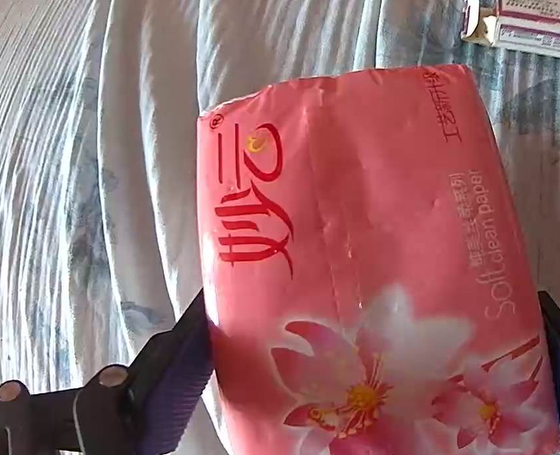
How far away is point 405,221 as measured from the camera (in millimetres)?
94

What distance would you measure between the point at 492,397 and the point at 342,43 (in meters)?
0.17

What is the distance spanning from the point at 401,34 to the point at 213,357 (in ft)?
0.55

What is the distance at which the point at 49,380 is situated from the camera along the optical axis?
0.20 m

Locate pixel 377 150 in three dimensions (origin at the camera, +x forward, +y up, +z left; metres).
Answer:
(0.100, 0.019, -0.025)

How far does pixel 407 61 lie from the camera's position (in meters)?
0.17

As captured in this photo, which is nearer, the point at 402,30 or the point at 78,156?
the point at 402,30

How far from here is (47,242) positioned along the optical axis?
0.722ft

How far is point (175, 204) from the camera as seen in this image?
7.26 inches

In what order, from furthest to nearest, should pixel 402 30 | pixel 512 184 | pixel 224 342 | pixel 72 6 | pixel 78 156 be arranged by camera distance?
1. pixel 72 6
2. pixel 78 156
3. pixel 402 30
4. pixel 512 184
5. pixel 224 342

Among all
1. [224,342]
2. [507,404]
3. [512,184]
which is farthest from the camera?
[512,184]

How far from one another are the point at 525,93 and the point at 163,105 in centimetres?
18.4

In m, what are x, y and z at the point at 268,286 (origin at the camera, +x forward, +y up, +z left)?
(0.098, -0.014, 0.003)

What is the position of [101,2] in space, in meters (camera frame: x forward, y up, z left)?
(0.249, 0.158, 0.144)

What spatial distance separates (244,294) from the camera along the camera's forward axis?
99mm

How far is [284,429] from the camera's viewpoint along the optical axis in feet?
0.29

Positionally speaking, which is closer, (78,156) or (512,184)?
(512,184)

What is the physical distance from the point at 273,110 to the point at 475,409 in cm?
9.4

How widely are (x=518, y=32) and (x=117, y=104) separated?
21.7 centimetres

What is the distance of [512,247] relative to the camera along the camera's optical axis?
8.6 centimetres

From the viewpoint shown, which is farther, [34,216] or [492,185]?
[34,216]

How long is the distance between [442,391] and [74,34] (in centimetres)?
33.1

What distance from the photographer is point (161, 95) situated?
0.21 m
